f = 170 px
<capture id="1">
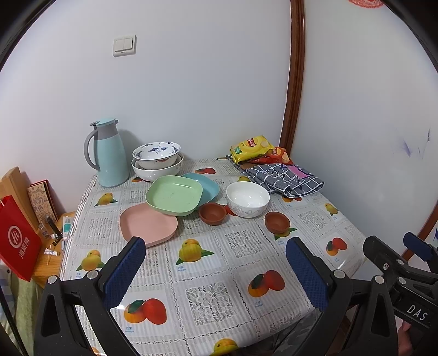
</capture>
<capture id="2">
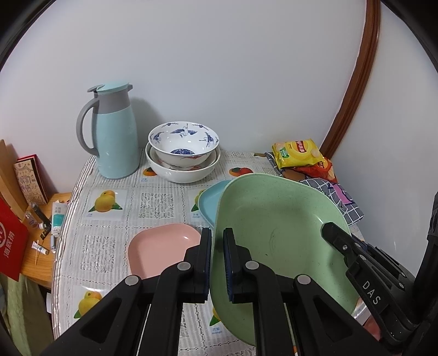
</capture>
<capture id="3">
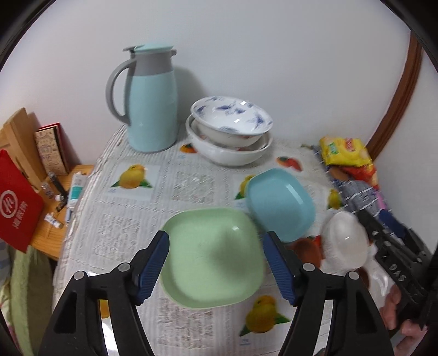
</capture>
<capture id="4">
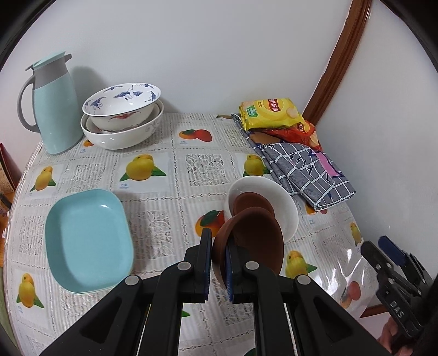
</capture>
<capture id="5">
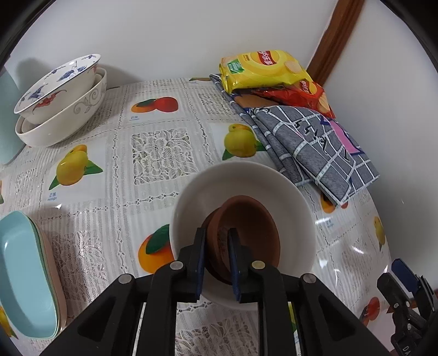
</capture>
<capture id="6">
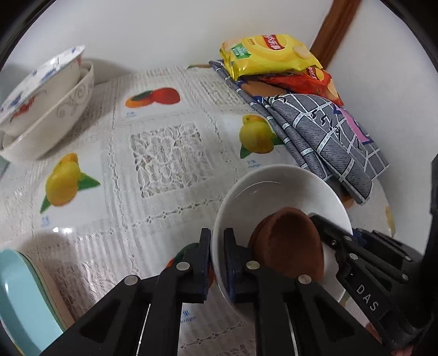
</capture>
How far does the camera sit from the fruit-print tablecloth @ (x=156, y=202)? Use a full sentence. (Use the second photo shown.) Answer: The camera sees the fruit-print tablecloth @ (x=156, y=202) at a depth of 36.5 cm.
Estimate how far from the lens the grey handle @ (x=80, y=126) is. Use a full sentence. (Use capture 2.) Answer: The grey handle @ (x=80, y=126) appears at a camera distance of 24.3 cm.
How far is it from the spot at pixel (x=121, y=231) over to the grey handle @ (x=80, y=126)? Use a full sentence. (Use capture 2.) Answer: Taking depth into account, the spot at pixel (x=121, y=231) and the grey handle @ (x=80, y=126) are 23.9 cm apart.
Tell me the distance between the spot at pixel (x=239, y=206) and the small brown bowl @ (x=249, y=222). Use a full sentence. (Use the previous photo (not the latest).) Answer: The distance from the spot at pixel (x=239, y=206) to the small brown bowl @ (x=249, y=222) is 1.7 cm.
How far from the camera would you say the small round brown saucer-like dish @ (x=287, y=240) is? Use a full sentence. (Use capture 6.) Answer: Relative to the camera, the small round brown saucer-like dish @ (x=287, y=240) sits at a depth of 11.4 cm.
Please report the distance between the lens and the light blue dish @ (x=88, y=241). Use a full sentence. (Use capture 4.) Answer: The range from the camera to the light blue dish @ (x=88, y=241) is 18.6 cm.
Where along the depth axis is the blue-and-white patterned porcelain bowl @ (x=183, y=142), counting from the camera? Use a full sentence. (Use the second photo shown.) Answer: The camera sees the blue-and-white patterned porcelain bowl @ (x=183, y=142) at a depth of 47.8 cm.
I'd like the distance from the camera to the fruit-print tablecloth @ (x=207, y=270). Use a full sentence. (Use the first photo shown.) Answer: From where the picture was taken, the fruit-print tablecloth @ (x=207, y=270) is about 31.9 cm away.
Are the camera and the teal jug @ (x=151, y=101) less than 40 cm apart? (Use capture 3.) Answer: Yes.
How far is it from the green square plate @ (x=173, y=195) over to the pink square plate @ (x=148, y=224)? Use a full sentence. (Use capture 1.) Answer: The Euclidean distance from the green square plate @ (x=173, y=195) to the pink square plate @ (x=148, y=224) measures 11.0 cm.
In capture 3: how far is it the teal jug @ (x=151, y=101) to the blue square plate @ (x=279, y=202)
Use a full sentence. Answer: Measured in 3D, the distance from the teal jug @ (x=151, y=101) to the blue square plate @ (x=279, y=202) is 32.2 cm.
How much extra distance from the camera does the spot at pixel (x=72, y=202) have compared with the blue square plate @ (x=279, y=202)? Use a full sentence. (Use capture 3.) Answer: How much farther the spot at pixel (x=72, y=202) is than the blue square plate @ (x=279, y=202) from the camera: 5.3 cm.
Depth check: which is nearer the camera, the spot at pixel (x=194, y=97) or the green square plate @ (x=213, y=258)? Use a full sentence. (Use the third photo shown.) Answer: Between the spot at pixel (x=194, y=97) and the green square plate @ (x=213, y=258), the one that comes first in depth is the green square plate @ (x=213, y=258).
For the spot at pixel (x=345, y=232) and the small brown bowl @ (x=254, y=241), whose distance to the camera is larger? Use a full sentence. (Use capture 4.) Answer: Between the spot at pixel (x=345, y=232) and the small brown bowl @ (x=254, y=241), the one lying at greater depth is the spot at pixel (x=345, y=232).
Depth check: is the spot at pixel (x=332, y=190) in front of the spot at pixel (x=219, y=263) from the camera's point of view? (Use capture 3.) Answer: No.
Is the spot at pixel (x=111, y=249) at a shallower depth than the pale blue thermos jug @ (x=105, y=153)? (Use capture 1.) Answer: Yes.
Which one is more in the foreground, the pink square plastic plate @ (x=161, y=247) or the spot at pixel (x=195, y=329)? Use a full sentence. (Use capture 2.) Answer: Out of the pink square plastic plate @ (x=161, y=247) and the spot at pixel (x=195, y=329), closest to the camera is the spot at pixel (x=195, y=329).
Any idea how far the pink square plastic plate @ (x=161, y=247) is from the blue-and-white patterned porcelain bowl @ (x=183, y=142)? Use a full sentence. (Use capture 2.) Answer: Taking depth into account, the pink square plastic plate @ (x=161, y=247) and the blue-and-white patterned porcelain bowl @ (x=183, y=142) are 30.9 cm apart.
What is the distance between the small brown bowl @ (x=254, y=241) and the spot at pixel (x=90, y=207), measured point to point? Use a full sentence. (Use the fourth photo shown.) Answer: A string stretched from the small brown bowl @ (x=254, y=241) to the spot at pixel (x=90, y=207) would measure 23.8 cm.
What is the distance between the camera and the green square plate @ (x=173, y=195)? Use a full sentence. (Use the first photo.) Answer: The green square plate @ (x=173, y=195) is at a depth of 46.2 cm.
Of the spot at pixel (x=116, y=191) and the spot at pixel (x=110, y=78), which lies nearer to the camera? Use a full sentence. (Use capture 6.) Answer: Out of the spot at pixel (x=116, y=191) and the spot at pixel (x=110, y=78), closest to the camera is the spot at pixel (x=116, y=191).
